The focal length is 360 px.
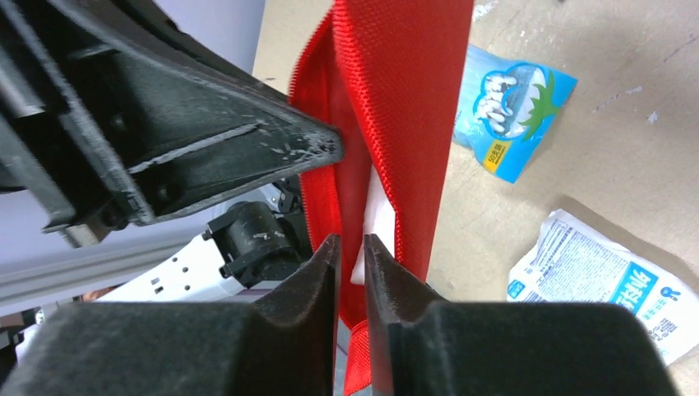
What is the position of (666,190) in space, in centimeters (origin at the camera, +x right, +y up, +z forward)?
(20.4, 0.9, 23.2)

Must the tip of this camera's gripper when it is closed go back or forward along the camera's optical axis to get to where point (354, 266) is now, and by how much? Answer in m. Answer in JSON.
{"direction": "forward", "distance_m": 0.026}

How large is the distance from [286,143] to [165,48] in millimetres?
52

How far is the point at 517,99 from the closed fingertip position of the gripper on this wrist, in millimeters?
203

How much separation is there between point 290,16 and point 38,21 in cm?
41.6

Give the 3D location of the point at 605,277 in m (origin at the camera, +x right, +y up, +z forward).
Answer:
(0.174, -0.051, 0.247)

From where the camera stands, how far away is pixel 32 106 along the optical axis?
0.11 meters

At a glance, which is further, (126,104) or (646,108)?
(646,108)

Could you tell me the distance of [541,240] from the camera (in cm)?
27.8

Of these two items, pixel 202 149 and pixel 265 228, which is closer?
pixel 202 149

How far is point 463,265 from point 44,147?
32.3cm

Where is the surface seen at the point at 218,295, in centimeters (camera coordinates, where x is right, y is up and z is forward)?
(-14.2, -9.5, 36.9)

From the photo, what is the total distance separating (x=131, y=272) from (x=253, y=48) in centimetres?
44.4

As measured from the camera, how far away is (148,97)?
0.13m

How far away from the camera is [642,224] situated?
0.24 m

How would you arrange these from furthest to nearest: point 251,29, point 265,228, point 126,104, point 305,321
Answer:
point 251,29
point 265,228
point 126,104
point 305,321

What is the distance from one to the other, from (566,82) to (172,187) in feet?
0.88

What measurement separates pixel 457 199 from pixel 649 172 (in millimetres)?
145

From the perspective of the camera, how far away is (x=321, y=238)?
17.0 centimetres

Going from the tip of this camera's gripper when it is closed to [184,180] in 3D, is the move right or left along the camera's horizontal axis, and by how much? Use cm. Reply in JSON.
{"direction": "left", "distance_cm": 6.8}

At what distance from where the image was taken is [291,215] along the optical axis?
44.0 cm

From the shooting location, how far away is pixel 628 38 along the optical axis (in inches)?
9.17

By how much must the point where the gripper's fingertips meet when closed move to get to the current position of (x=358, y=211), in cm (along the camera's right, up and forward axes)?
(0.3, 1.2, 1.2)

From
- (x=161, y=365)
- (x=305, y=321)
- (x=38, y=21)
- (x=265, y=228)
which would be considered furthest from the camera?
(x=265, y=228)

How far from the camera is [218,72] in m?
0.13

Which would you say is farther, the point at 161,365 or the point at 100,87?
the point at 100,87

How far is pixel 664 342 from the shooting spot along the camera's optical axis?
0.762 ft
